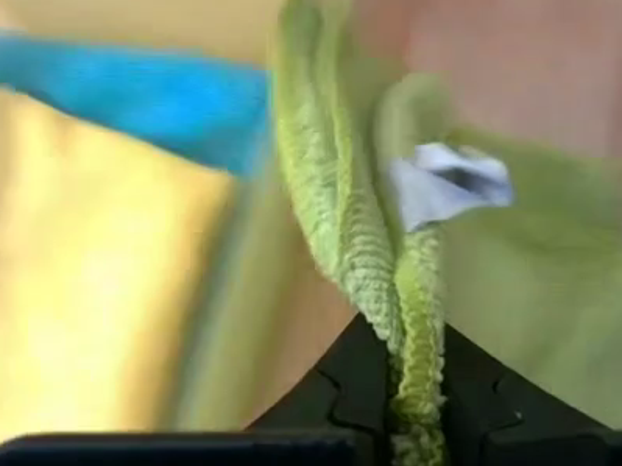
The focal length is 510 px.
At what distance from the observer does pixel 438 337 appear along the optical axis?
0.083 m

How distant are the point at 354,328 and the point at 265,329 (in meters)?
0.108

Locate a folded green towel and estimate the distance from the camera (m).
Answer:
(384,254), 0.093 m

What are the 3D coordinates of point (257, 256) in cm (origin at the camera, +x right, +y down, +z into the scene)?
(-1.9, 0.9, 19.0)

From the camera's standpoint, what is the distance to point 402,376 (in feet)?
0.257

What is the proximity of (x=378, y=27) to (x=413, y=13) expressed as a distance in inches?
0.63

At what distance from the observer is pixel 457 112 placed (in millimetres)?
197

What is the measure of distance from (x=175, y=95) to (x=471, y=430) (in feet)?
0.583

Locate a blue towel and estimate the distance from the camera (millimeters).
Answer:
[120,100], 211 millimeters

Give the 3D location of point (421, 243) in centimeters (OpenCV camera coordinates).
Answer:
(2.1, 0.2, 9.3)

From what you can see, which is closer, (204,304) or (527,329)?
(527,329)

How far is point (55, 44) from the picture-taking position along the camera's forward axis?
0.756 ft

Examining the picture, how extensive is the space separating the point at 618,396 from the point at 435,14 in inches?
6.31

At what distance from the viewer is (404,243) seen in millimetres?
95

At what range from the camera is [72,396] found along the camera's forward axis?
0.649 ft

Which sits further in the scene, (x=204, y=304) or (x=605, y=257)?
(x=204, y=304)

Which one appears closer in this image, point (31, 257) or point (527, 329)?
point (527, 329)

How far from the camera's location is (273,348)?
0.644ft

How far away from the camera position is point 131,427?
186 millimetres
